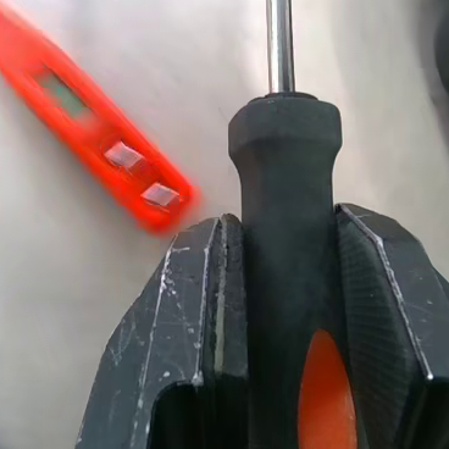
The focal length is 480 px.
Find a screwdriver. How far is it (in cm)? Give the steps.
Position in the image: (44, 76)
Edge pixels: (10, 85), (53, 44)
Size in pixels = √((53 - 10)² + (85 - 44)²) = 59 px
Physical size ≈ 1.3 cm
Depth = focal length × physical size / size in pixels = 480 × 1.3 / 59 = 10.6 cm
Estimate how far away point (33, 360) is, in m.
0.096
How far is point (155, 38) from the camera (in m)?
0.119
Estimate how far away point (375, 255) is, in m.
0.073
